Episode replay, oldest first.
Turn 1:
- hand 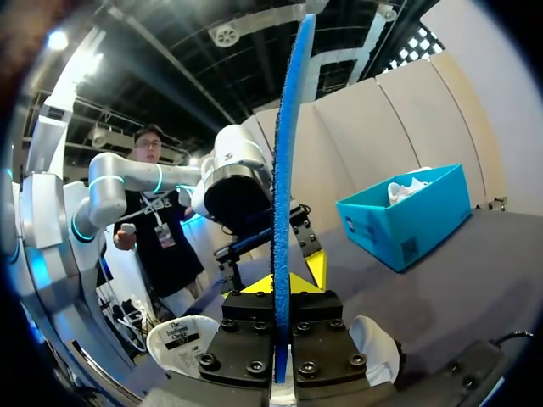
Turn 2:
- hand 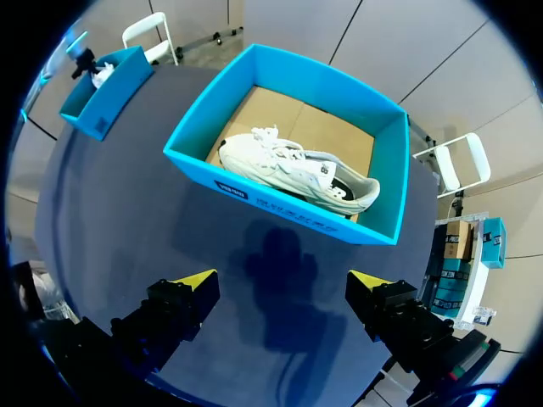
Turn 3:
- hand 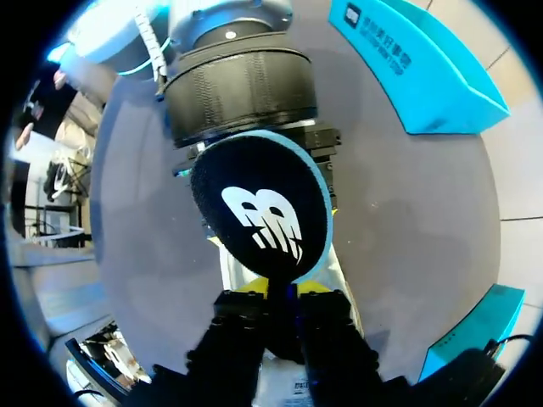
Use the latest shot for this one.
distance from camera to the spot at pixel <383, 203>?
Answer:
~0.21m
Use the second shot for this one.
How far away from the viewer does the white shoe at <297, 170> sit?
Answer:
~0.26m
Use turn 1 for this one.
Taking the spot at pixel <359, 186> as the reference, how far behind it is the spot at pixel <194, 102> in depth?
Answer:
~2.19m
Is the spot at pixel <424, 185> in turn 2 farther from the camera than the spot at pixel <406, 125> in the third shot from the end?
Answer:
No
